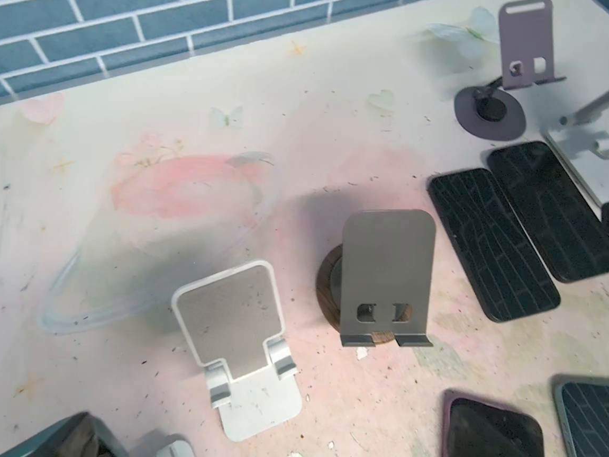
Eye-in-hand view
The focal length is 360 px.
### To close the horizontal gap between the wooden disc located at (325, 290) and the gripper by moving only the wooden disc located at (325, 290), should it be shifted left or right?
left

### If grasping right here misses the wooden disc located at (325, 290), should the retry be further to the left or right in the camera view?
right

